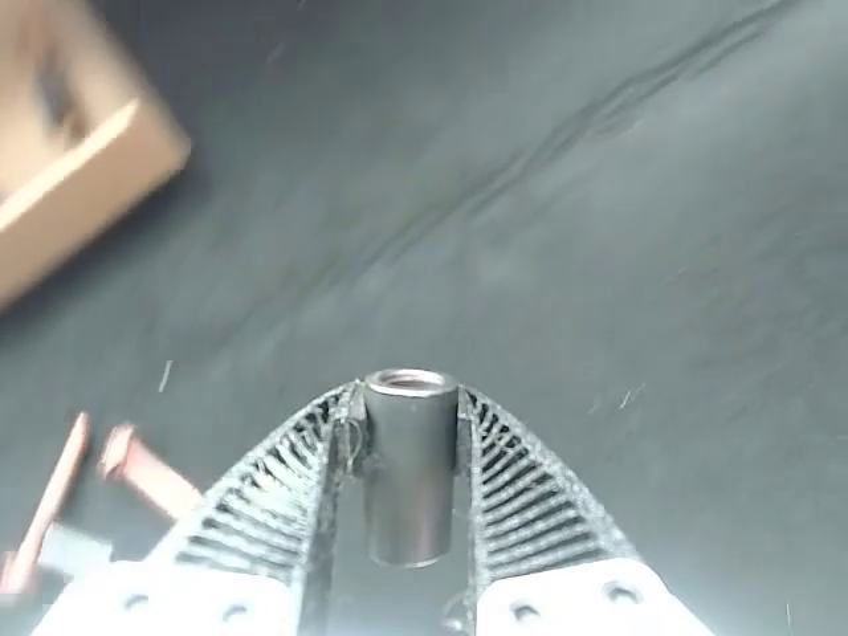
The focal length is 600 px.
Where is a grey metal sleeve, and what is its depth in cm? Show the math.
Pixel: (410, 478)
Edges: (370, 467), (456, 468)
Apparent size = sqrt((456 - 370)^2 + (468 - 467)^2) = 86 px
Physical size ≈ 1.8 cm
Depth = focal length * physical size / apparent size = 600 * 1.8 / 86 = 12.6 cm
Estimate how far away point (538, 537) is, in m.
0.09
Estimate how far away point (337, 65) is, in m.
0.32
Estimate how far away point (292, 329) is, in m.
0.28
